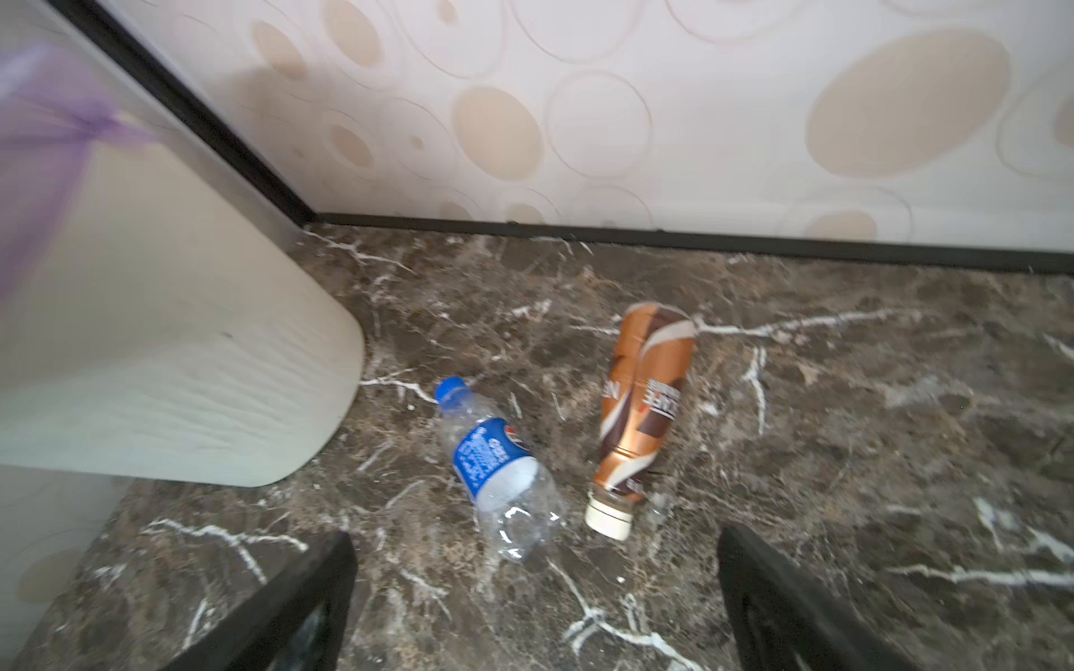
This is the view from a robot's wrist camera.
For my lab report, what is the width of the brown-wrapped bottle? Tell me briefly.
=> Close to 49 mm.
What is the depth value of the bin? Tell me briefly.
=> Estimated at 271 mm.
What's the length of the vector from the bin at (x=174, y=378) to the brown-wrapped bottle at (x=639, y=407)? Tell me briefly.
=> Around 338 mm, point to point.
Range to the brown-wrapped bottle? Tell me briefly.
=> Close to 273 mm.
